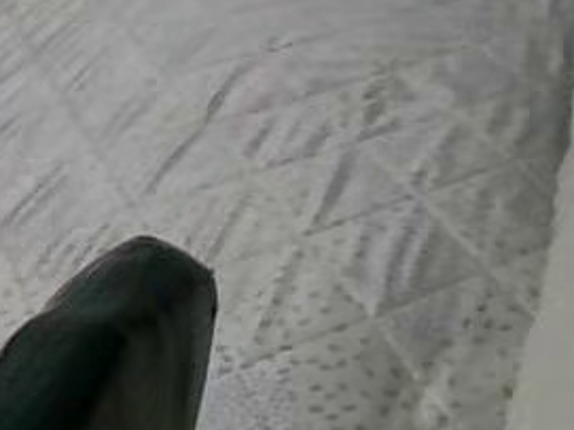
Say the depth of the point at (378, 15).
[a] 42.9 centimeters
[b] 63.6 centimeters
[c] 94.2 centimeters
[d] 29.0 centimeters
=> c
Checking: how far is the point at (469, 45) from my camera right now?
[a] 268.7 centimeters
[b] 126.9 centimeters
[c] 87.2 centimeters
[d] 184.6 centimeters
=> c
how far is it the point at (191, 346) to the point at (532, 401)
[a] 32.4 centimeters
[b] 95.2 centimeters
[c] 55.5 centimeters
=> a
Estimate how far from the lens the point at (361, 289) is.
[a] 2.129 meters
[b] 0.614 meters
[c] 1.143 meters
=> b
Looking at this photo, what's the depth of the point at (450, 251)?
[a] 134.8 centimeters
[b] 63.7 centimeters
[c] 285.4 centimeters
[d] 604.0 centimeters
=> b
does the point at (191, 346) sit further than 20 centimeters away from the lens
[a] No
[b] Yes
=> a
